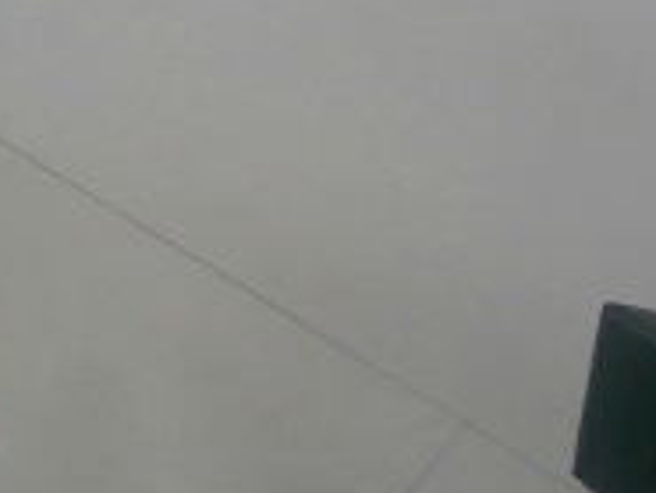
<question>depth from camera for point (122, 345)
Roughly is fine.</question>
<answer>It's about 16 cm away.</answer>
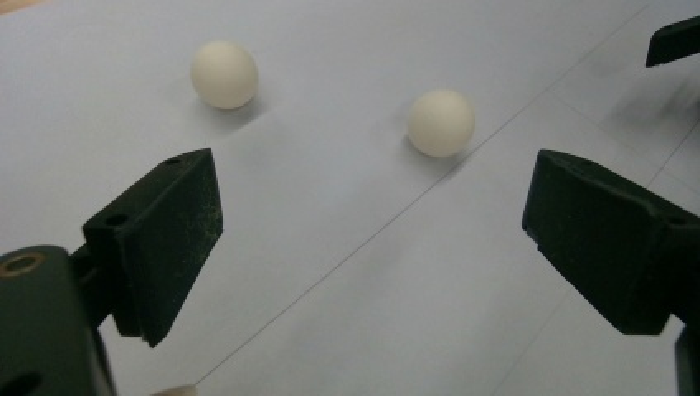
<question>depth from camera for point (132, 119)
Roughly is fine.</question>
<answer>It's about 22 cm away.</answer>
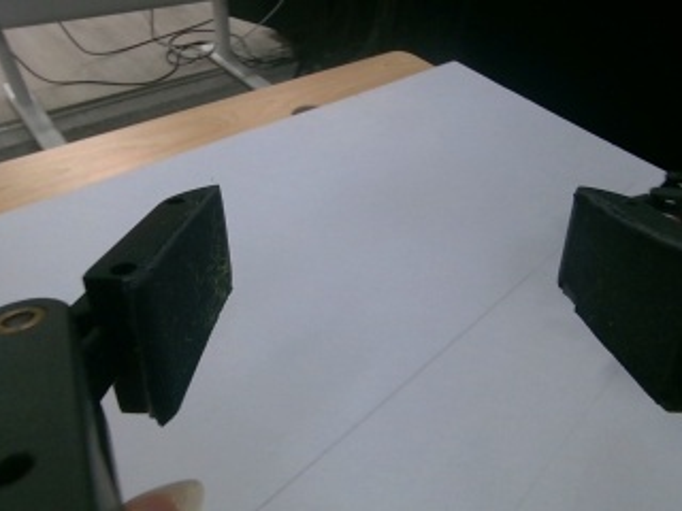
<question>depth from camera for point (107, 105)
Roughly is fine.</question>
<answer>It's about 176 cm away.</answer>
